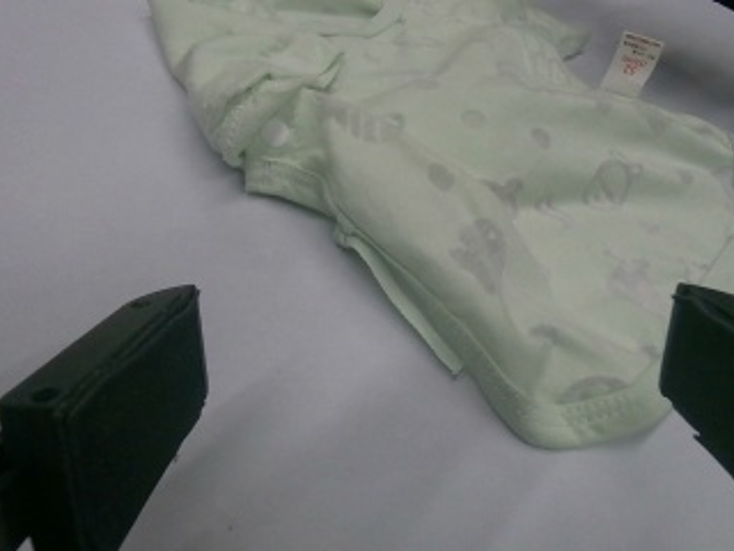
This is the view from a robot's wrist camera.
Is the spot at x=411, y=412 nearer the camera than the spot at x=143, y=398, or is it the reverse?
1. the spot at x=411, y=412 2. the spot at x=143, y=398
2
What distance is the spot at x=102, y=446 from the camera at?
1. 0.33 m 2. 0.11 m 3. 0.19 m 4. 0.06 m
4
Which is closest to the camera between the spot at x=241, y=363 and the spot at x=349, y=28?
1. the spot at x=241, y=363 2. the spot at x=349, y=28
1
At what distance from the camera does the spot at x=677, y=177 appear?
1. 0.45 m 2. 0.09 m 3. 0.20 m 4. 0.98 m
3
